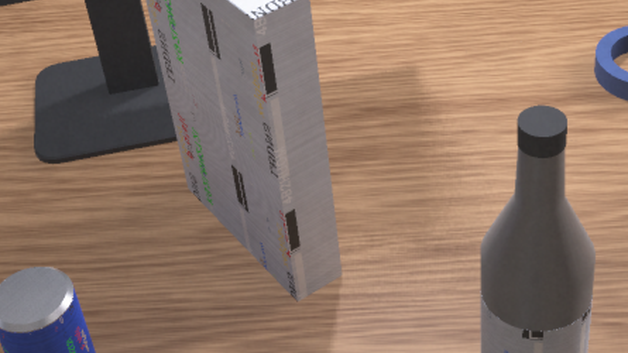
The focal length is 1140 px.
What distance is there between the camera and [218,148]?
1000 mm

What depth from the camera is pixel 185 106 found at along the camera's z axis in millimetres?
1021

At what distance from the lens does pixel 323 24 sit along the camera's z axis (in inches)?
51.88

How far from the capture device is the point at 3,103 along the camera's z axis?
4.148 ft

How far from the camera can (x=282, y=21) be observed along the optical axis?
824 mm

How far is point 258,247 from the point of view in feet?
3.378

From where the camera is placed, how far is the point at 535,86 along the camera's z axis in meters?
1.197

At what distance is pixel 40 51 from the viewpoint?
133.3 cm

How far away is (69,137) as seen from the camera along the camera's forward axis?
1.193 m

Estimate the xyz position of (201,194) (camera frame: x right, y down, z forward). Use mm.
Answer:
(-109, 17, 1103)
